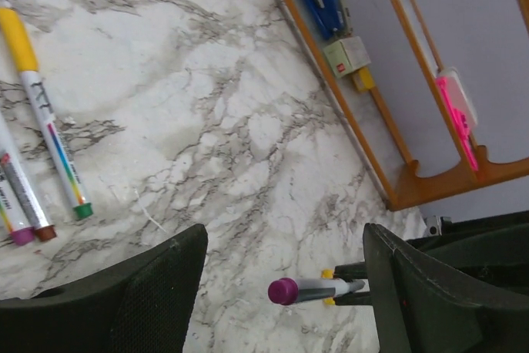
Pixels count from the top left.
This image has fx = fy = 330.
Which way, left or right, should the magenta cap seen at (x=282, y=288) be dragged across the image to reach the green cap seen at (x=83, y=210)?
Left.
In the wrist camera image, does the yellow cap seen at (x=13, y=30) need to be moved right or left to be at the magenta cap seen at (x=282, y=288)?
Right.
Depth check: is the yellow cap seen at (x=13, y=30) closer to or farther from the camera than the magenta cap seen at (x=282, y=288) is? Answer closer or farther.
Farther.
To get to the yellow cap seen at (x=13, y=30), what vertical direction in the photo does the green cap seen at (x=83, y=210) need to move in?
Up.
